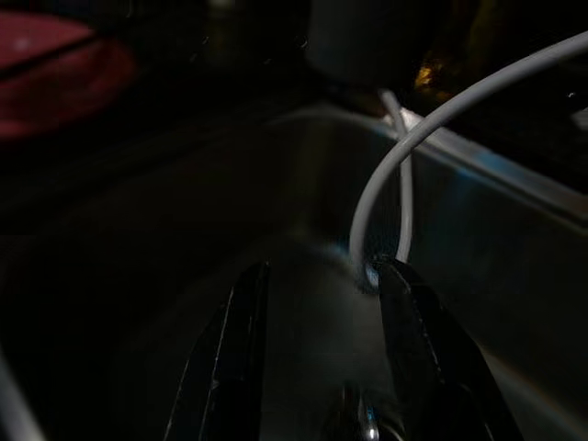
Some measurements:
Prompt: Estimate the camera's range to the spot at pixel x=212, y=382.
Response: About 66 millimetres from the camera.

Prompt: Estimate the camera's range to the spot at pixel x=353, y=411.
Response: About 329 millimetres from the camera.

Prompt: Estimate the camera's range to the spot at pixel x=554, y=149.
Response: About 323 millimetres from the camera.

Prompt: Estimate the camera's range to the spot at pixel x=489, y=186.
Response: About 315 millimetres from the camera.

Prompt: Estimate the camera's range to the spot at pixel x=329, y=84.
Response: About 387 millimetres from the camera.

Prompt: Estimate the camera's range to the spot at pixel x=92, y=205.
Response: About 249 millimetres from the camera.

